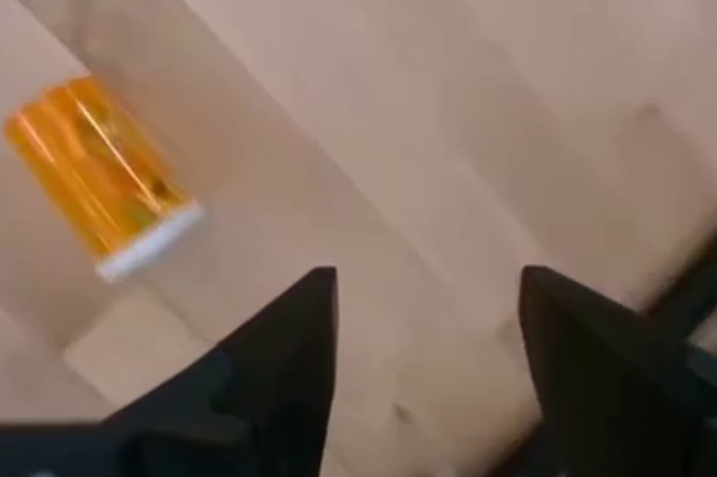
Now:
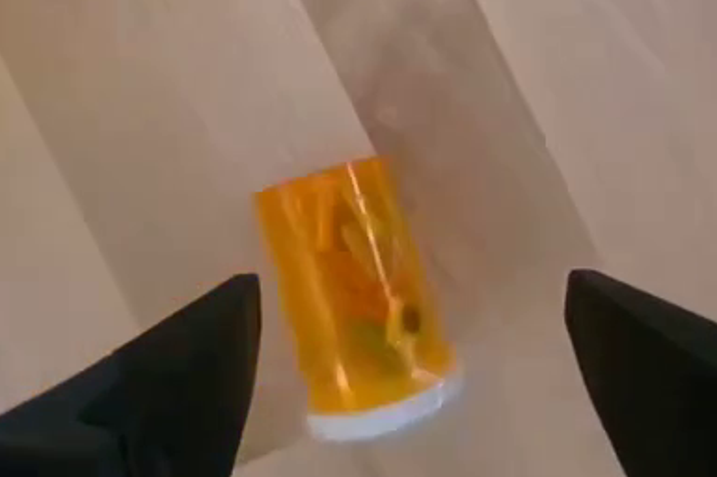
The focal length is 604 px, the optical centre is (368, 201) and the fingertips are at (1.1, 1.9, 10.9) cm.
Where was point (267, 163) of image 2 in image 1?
[4, 105]
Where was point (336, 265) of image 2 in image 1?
[93, 167]
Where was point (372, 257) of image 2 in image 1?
[112, 152]
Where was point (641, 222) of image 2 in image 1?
[314, 89]
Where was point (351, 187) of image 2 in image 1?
[75, 103]
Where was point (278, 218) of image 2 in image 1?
[28, 142]
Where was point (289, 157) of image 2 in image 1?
[20, 96]
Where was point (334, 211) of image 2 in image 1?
[74, 127]
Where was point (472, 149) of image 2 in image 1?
[170, 59]
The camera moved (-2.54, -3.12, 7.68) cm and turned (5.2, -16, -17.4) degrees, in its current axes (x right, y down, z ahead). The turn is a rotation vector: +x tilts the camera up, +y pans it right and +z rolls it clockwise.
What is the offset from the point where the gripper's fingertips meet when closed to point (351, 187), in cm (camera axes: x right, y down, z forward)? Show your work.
In image 1: (75, 103)
Lens distortion: small
With the camera's turn undone = (75, 103) rotated by (-5.2, 16, 17.4) degrees = (293, 113)
Disparity in y = 113 - 187 = -74 px
Pixels from centre = 113 - 201 = -88 px
Depth = (focal length * move down - pixels from centre * move ahead) / disparity = (604 * (-3.12) - (-88) * 7.68) / (-74) = (-1884.48 - (-675.84)) / (-74) = -1208.64 / (-74) = 16.3 cm
Right of the camera = (x - centre x) * depth / focal length = (351 - 368) * 16.3 / 604 = -0.5 cm
Down from the camera = (y - centre y) * depth / focal length = (187 - 201) * 16.3 / 604 = -0.4 cm
Offset = (right, down, depth) - fingertips = (-0.5, -0.4, 16.3) - (1.1, 1.9, 10.9) = (-1.6, -2.3, 5.4) cm
Between the fingers? no
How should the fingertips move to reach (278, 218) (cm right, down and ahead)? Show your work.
In image 1: (28, 142)
Lens distortion: small
With the camera's turn undone = (28, 142) rotated by (-5.2, 16, 17.4) degrees = (245, 135)
Disparity in y = 135 - 218 = -83 px
Pixels from centre = 135 - 201 = -66 px
Depth = (focal length * move down - pixels from centre * move ahead) / disparity = (604 * (-3.12) - (-66) * 7.68) / (-83) = (-1884.48 - (-506.88)) / (-83) = -1377.6 / (-83) = 16.6 cm
Right of the camera = (x - centre x) * depth / focal length = (278 - 368) * 16.6 / 604 = -2.5 cm
Down from the camera = (y - centre y) * depth / focal length = (218 - 201) * 16.6 / 604 = 0.5 cm
Offset = (right, down, depth) - fingertips = (-2.5, 0.5, 16.6) - (1.1, 1.9, 10.9) = (-3.6, -1.4, 5.7) cm
Between the fingers? no
